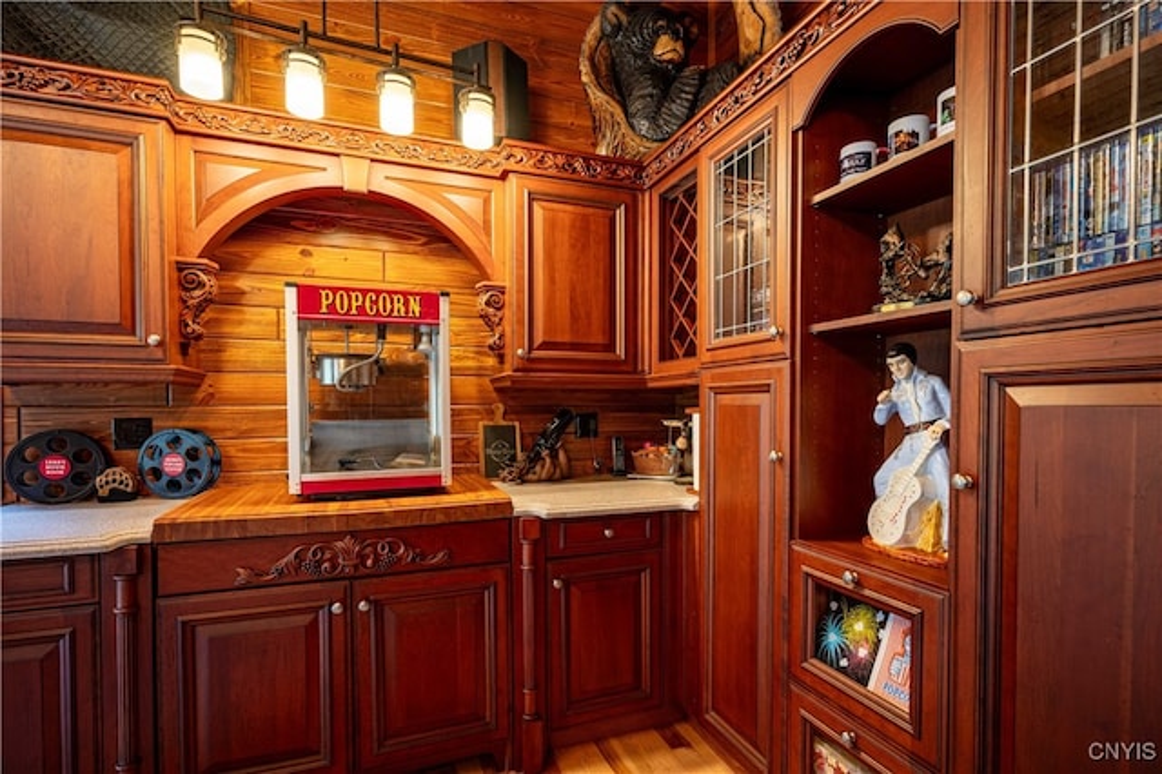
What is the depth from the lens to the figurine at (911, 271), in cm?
131.4
